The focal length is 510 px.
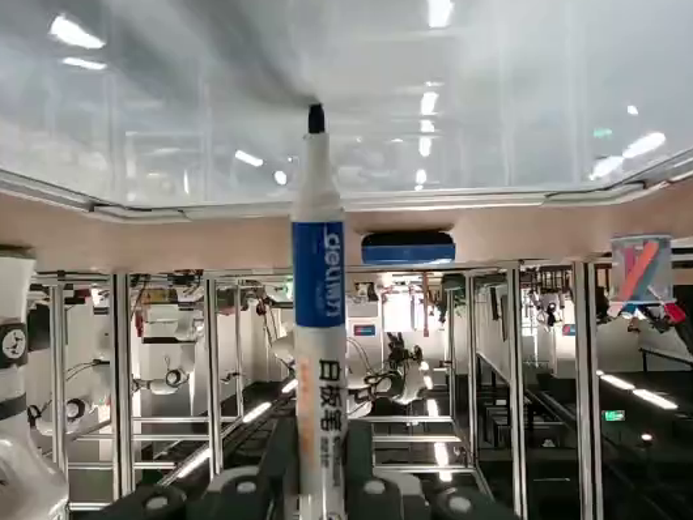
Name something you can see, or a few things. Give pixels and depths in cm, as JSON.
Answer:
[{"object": "marker", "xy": [317, 353], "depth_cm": 12.9}]

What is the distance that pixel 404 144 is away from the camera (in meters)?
0.18

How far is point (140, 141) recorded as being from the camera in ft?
0.56

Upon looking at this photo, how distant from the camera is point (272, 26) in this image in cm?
9.9

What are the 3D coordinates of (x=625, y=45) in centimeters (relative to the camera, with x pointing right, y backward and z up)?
(6.0, -11.0, 4.7)

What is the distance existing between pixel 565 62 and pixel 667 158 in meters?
0.12

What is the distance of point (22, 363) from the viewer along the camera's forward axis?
0.65 metres

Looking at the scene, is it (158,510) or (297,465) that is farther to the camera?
(297,465)

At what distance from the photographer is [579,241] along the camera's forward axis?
72.3 centimetres

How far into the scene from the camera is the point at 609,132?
17.3 cm

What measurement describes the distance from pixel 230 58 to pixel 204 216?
206 millimetres

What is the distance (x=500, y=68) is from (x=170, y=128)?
9.9cm

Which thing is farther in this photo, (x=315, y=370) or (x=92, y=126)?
(x=92, y=126)

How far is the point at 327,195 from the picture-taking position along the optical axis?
0.413ft

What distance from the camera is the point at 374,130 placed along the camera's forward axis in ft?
0.55

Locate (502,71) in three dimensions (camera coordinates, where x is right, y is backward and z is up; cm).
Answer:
(3.8, -12.3, 4.6)

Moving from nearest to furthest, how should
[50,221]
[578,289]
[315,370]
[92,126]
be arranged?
1. [315,370]
2. [92,126]
3. [50,221]
4. [578,289]

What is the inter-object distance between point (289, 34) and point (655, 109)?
114 mm
